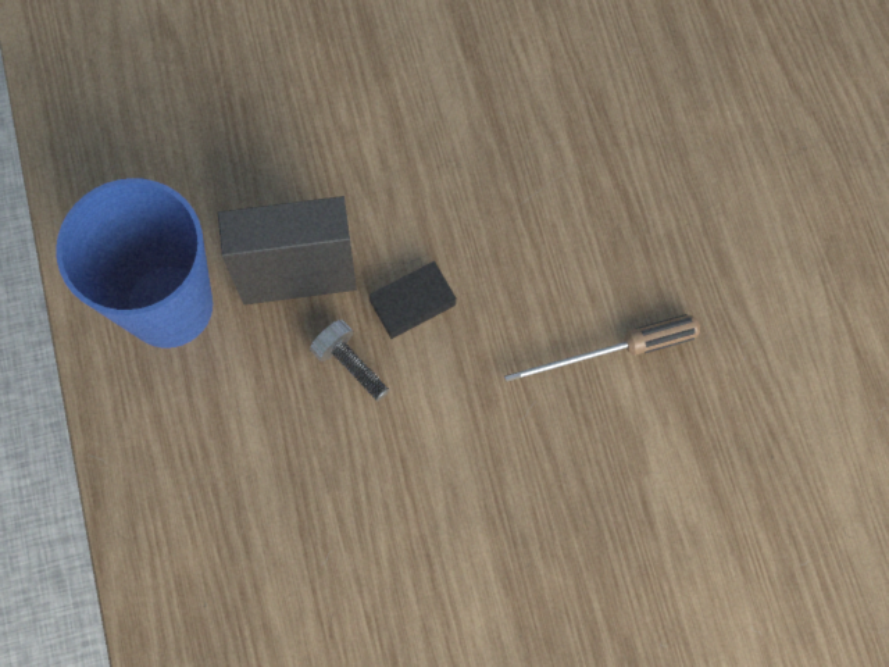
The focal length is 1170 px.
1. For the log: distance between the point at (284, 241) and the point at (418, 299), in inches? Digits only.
4
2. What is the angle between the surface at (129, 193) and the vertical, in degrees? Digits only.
6
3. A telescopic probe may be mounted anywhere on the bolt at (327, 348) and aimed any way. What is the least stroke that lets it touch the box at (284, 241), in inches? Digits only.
1
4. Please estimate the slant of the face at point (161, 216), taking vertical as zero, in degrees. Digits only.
6
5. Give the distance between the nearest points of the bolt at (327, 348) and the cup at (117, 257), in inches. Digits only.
3
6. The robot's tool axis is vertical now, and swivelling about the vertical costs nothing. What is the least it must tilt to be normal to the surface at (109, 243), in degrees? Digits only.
84
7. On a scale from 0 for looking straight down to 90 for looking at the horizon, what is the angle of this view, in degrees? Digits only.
16
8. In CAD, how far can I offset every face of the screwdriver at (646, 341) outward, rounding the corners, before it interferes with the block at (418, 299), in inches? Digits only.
2
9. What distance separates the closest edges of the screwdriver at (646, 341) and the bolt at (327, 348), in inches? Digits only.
3
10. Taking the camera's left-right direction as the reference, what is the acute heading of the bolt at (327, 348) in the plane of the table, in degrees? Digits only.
47
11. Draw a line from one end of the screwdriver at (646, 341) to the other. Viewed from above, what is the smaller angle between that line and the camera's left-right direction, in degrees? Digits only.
16
